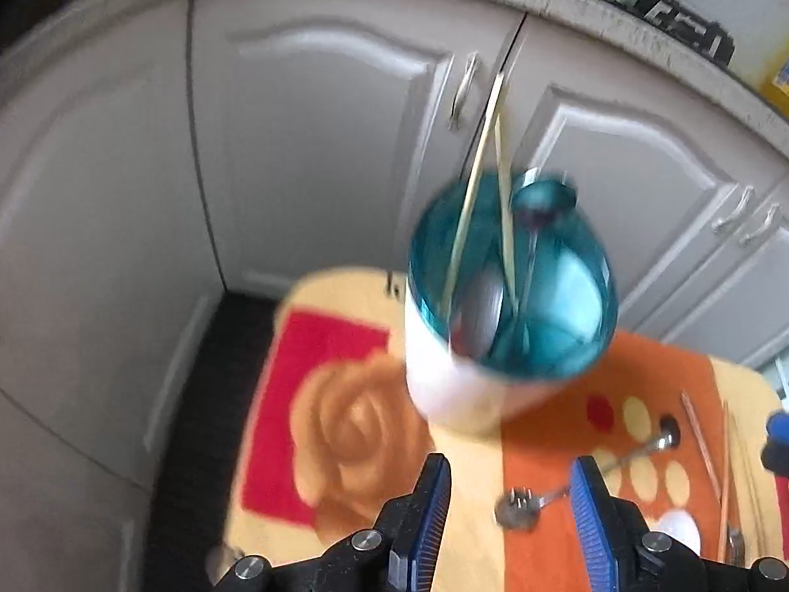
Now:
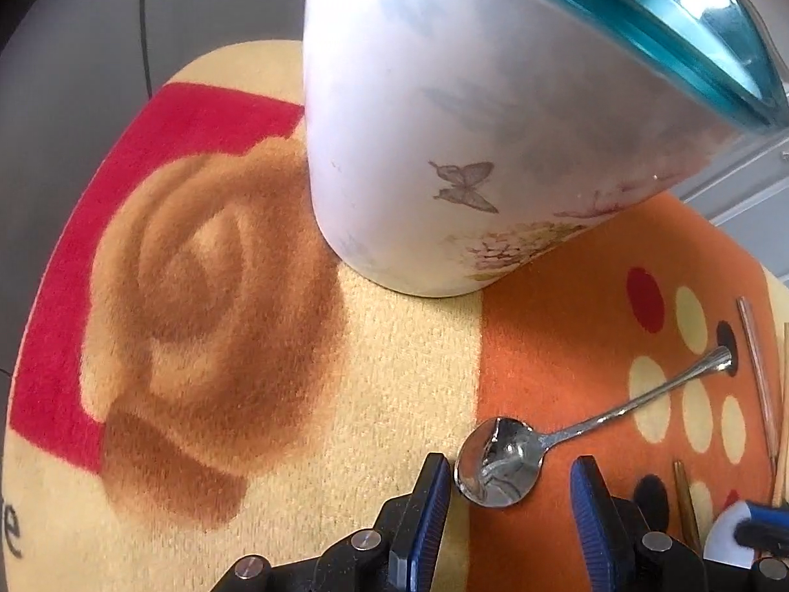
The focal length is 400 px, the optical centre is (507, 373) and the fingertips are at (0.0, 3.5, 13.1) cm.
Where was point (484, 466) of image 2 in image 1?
[507, 510]
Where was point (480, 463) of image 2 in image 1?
[505, 509]
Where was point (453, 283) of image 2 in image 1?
[486, 429]
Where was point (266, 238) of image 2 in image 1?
[389, 412]
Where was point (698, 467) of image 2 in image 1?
[646, 509]
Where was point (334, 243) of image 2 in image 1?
[424, 413]
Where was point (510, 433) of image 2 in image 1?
[521, 496]
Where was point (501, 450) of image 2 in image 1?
[517, 505]
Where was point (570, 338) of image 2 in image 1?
[552, 446]
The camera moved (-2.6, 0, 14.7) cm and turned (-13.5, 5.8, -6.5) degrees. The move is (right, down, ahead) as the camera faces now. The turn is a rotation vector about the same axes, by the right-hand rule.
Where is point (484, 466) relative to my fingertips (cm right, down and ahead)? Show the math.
Same point in image 1: (507, 510)
Lens distortion: too large to triangulate
Estimated depth ≈ 12.7 cm
Right of the camera = (x - centre x) × depth / focal length = (484 - 507) × 12.7 / 400 = -0.7 cm
Down from the camera = (y - centre y) × depth / focal length = (466 - 373) × 12.7 / 400 = 3.0 cm
Offset = (right, down, depth) - fingertips = (-0.7, 3.0, 12.7) - (0.0, 3.5, 13.1) = (-0.7, -0.5, -0.4) cm
Between the fingers? yes
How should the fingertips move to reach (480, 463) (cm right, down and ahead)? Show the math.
Same point in image 1: (505, 509)
Lens distortion: too large to triangulate
Estimated depth ≈ 12.7 cm
Right of the camera = (x - centre x) × depth / focal length = (480 - 507) × 12.7 / 400 = -0.9 cm
Down from the camera = (y - centre y) × depth / focal length = (463 - 373) × 12.7 / 400 = 2.9 cm
Offset = (right, down, depth) - fingertips = (-0.9, 2.9, 12.7) - (0.0, 3.5, 13.1) = (-0.9, -0.6, -0.4) cm
Between the fingers? yes
